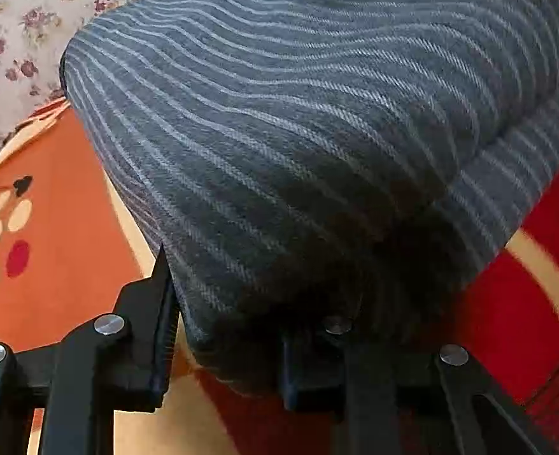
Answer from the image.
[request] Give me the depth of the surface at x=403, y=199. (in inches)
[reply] Maybe 3.6 inches.
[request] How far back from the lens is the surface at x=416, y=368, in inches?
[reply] It's roughly 3.0 inches from the lens.
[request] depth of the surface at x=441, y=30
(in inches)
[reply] That's 3.8 inches.
